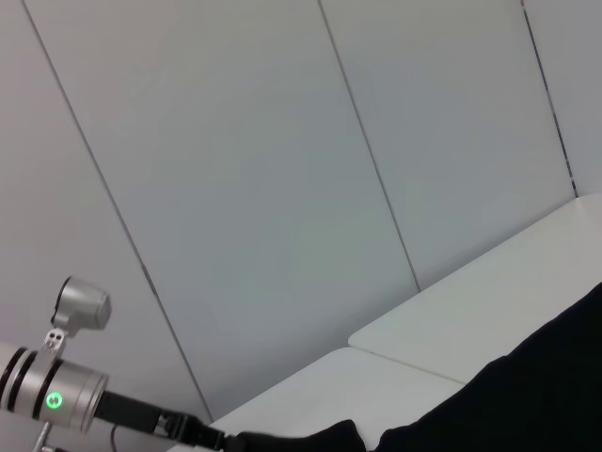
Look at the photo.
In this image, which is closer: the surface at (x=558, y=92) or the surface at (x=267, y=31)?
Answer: The surface at (x=267, y=31)
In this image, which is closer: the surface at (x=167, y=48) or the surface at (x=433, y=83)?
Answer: The surface at (x=167, y=48)
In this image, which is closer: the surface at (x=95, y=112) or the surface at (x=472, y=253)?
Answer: The surface at (x=95, y=112)
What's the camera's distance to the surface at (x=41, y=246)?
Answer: 72.4 centimeters
